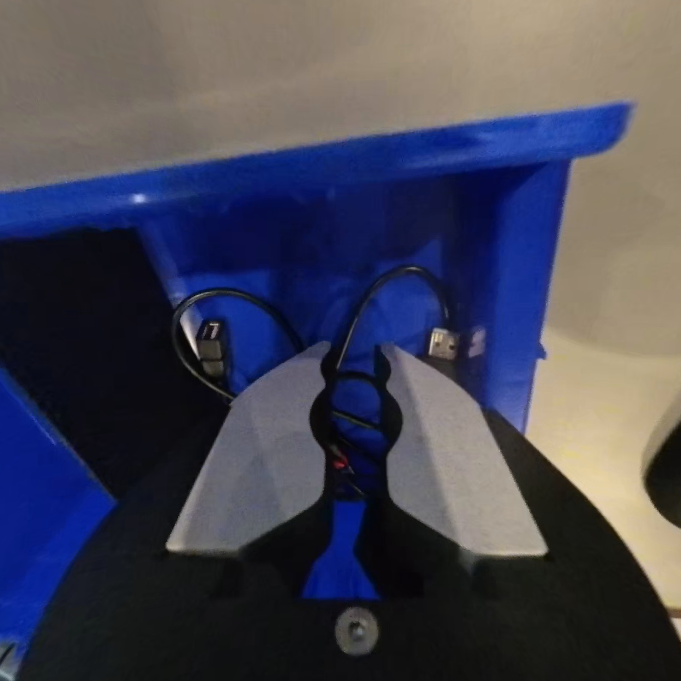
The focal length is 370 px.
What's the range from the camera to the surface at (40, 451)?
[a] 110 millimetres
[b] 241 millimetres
b
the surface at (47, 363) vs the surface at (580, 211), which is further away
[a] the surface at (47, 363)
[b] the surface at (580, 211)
b
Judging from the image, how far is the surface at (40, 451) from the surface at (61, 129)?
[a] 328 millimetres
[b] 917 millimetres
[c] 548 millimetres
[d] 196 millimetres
d
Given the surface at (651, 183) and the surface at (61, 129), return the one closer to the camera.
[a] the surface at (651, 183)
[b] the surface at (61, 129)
a
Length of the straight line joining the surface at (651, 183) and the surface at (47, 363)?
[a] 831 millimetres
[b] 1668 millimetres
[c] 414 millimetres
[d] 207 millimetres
d
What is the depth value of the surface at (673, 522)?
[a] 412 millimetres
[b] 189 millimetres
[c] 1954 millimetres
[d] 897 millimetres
b
